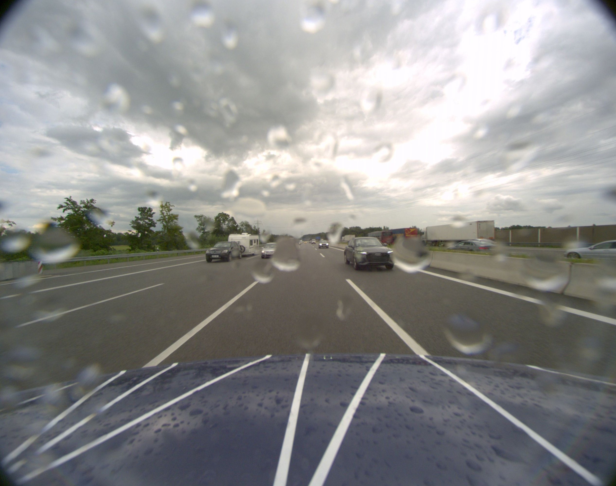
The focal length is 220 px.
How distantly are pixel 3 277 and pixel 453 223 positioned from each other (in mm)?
48017

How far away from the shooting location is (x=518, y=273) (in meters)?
6.76

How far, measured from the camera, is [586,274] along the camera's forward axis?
16.7 ft

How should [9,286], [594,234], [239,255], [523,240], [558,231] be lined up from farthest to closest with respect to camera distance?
[523,240] > [558,231] > [594,234] > [239,255] > [9,286]

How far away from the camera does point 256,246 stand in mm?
27563

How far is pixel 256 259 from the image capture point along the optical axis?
20792 mm

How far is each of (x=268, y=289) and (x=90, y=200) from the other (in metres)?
32.1

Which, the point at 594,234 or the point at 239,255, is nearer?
the point at 239,255

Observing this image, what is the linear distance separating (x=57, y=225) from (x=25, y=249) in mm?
4505

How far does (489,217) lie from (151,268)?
40.4m

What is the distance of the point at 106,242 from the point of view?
115 ft

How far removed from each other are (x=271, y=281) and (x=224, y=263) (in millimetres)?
9548

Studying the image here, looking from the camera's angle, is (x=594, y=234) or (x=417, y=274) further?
(x=594, y=234)

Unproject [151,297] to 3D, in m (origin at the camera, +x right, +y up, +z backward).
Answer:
(-5.02, -1.74, -7.11)

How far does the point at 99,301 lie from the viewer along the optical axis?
6930mm

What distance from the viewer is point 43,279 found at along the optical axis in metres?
12.0

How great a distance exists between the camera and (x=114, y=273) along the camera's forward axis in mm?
13673

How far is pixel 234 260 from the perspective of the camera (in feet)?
67.5

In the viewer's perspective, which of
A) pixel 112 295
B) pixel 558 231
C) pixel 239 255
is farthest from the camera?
pixel 558 231

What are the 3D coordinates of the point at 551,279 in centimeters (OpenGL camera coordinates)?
(637, -96, -577)

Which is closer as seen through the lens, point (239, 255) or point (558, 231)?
point (239, 255)

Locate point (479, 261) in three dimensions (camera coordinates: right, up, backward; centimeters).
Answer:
(646, -69, -834)

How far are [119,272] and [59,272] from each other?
5.30 meters
